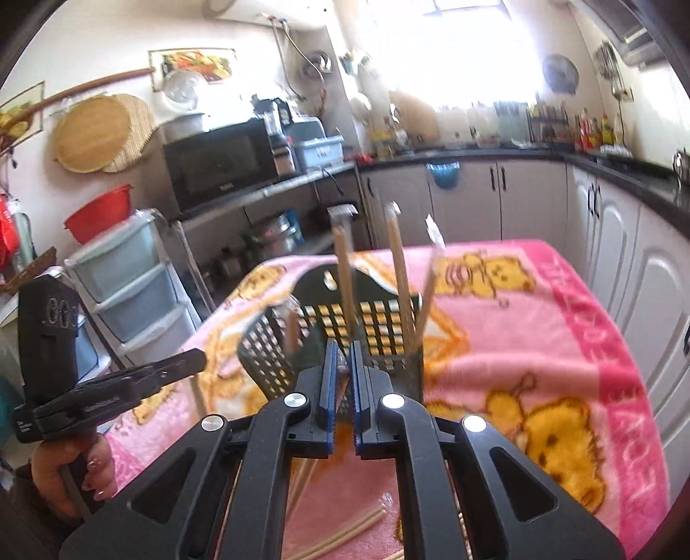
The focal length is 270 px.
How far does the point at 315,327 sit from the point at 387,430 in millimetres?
210

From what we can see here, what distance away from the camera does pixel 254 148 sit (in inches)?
32.48

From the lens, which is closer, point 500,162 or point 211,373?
point 211,373

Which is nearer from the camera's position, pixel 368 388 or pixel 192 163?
pixel 368 388

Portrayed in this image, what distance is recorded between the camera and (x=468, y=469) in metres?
0.051

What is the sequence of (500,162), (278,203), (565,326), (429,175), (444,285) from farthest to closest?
(278,203), (429,175), (500,162), (444,285), (565,326)

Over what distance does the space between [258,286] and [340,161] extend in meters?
1.126

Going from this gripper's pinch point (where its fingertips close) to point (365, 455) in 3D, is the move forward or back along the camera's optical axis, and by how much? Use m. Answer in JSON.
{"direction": "back", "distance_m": 0.064}

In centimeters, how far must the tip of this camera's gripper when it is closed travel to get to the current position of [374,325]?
14.6

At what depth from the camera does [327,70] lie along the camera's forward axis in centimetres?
142.3

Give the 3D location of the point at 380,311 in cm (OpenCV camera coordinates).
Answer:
(3.8, 2.8, 26.3)

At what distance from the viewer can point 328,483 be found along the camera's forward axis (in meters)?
0.202

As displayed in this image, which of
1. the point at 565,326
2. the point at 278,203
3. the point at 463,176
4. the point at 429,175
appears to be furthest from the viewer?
the point at 278,203

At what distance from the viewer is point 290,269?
705 mm

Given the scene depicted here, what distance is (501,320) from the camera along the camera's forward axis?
1.108 feet

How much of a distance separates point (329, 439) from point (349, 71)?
2186 mm

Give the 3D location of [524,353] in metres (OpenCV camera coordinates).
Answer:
(0.226, 0.088, 0.265)

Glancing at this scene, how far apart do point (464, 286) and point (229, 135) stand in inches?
34.09

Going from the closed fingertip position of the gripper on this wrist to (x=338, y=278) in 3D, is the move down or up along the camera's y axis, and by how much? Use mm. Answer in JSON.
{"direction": "up", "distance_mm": 41}

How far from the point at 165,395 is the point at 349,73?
2158 millimetres

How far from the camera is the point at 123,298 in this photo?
1.951ft

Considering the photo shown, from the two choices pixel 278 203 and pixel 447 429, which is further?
pixel 278 203

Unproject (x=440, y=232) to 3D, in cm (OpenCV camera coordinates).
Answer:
(58.8, -30.7, 149.5)

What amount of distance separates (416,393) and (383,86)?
7.106ft

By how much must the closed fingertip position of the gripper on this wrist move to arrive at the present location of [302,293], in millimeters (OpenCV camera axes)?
(-44, -26, 148)

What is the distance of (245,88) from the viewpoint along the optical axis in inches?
46.81

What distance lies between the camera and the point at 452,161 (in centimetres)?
123.1
